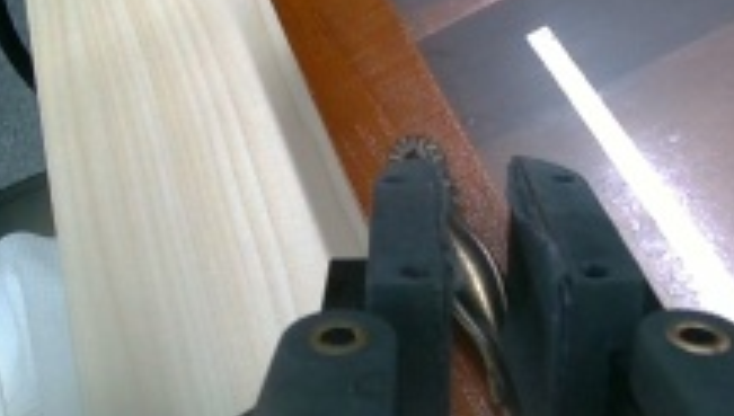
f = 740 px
Checking: how far is the spot at (241, 326) from my camera right now (cm)? Answer: 19.4 centimetres
Please compute the straight-line distance between the spot at (718, 11) and the spot at (529, 120). Report lengths in cm. Answer: 5.4 centimetres
The spot at (529, 120) further away than the spot at (536, 390)? True or false? Answer: True
Camera distance of the spot at (35, 312) (cm)? Answer: 31.0 centimetres
distance from camera to the spot at (86, 157) (cm)? Answer: 23.5 centimetres
How far back is the spot at (718, 11) relative to the spot at (597, 221), as seen by the camera (cm)? Answer: 8.6 centimetres
